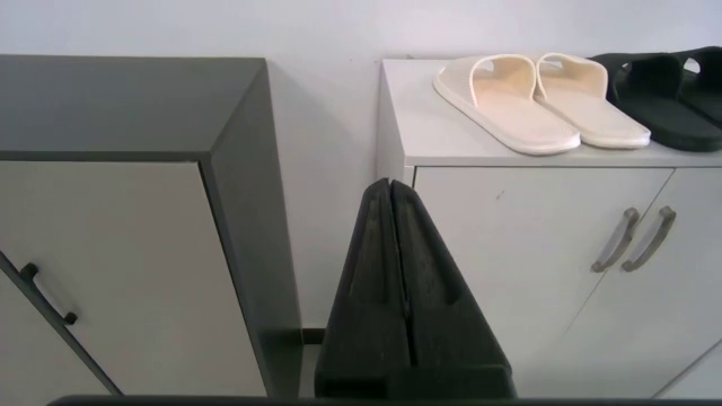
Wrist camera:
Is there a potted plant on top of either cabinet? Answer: No, there is not.
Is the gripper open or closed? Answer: It is closed.
Is the cabinet at column 509, row 244 farther from the camera than the spot at column 678, row 300? Answer: no
Which has more distance from the camera: the cream slippers at column 542, row 100 or the spot at column 82, row 76? Answer: the spot at column 82, row 76
Check whether the distance from the camera to the spot at column 480, row 98 is below 25 cm. Answer: no
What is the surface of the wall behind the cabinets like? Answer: The wall has a plain, pale surface without any printed pattern.
